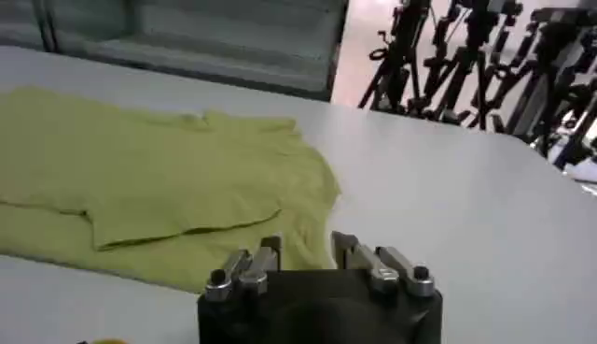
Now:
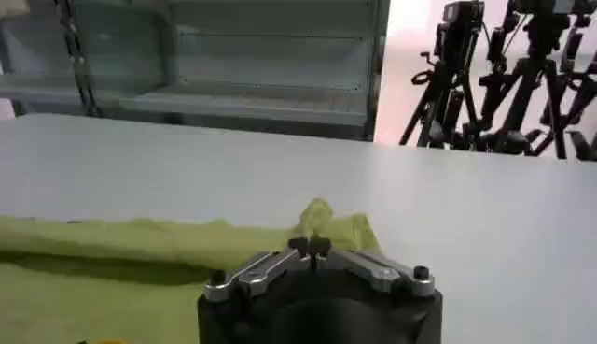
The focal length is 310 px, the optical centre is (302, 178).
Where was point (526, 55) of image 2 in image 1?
[464, 44]
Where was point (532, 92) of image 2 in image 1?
[465, 77]
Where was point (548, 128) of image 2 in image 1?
[476, 110]
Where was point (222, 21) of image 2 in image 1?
out of view
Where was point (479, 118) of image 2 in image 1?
[422, 95]
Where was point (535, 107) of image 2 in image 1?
[467, 91]
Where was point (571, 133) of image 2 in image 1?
[493, 116]
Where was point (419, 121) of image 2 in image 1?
[373, 93]
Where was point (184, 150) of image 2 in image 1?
[166, 93]
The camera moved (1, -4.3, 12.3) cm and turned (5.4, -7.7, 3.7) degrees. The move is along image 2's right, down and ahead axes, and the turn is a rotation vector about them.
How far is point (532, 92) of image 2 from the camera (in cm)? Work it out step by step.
In image 1: (465, 77)
Lens distortion: small
Corrected for the turn = (465, 77) rotated by (-5.4, 7.7, -3.7) degrees = (510, 89)
Disparity in x = 510 − 532 = -22 px
Pixels from centre = 510 − 302 = 208 px
Depth = (focal length × move right − pixels from centre × move ahead) ÷ disparity = (310 × 1 − 208 × 12.3) ÷ (-22) = (310 − 2558.4) ÷ (-22) = -2248.4 ÷ (-22) = 102.2 cm
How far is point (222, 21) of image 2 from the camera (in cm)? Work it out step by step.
In image 1: out of view, so can't triangulate
Estimated depth ≈ 130.7 cm
